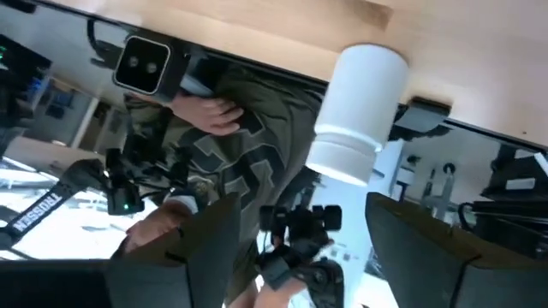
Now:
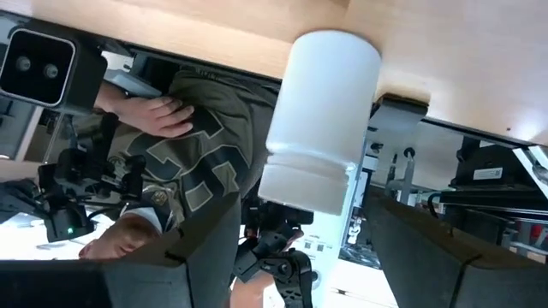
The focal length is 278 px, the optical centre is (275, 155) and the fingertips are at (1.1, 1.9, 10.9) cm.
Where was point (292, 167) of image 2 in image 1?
[334, 142]
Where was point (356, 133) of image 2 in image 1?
[384, 121]
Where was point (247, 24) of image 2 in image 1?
[304, 37]
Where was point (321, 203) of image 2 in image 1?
[354, 170]
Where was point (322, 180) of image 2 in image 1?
[356, 153]
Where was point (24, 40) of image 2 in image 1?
[135, 44]
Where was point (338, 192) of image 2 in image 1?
[367, 165]
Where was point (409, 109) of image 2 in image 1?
[433, 110]
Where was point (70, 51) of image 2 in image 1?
[166, 53]
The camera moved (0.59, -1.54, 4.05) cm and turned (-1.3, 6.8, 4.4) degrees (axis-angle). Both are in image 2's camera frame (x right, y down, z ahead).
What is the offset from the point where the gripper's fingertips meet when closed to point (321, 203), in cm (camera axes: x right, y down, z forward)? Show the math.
Same point in image 1: (354, 170)
Lens distortion: small
With the camera's turn undone = (354, 170) rotated by (1.3, -6.8, -4.4) degrees = (320, 159)
Shift in y = 159 - 203 = -44 px
Pixels from centre = 159 - 155 = 4 px
Depth = (focal length * move down - pixels from centre * move ahead) / shift = (278 * (-1.54) - 4 * 4.05) / (-44) = (-428.12 - 16.2) / (-44) = -444.32 / (-44) = 10.1 cm
Right of the camera = (x - centre x) * depth / focal length = (321 - 275) * 10.1 / 278 = 1.7 cm
Down from the camera = (y - centre y) * depth / focal length = (203 - 155) * 10.1 / 278 = 1.7 cm
Offset = (right, down, depth) - fingertips = (1.7, 1.7, 10.1) - (1.1, 1.9, 10.9) = (0.6, -0.2, -0.8) cm
Would the fingertips close on that exact spot? yes
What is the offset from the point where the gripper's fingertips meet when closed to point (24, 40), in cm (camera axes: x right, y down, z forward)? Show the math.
Same point in image 1: (135, 44)
Lens distortion: small
With the camera's turn undone = (135, 44) rotated by (1.3, -6.8, -4.4) degrees = (80, 41)
Shift in x = 80 - 24 = 56 px
Pixels from centre = 80 - 275 = -195 px
Depth = (focal length * move right - pixels from centre * move ahead) / shift = (278 * 0.59 - (-195) * 4.05) / 56 = (164.02 - (-789.75)) / 56 = 953.77 / 56 = 17.0 cm
Right of the camera: about -15.5 cm
Down from the camera: about -7.1 cm
Offset = (right, down, depth) - fingertips = (-15.5, -7.1, 17.0) - (1.1, 1.9, 10.9) = (-16.6, -9.0, 6.1) cm
Would the fingertips close on that exact spot? no
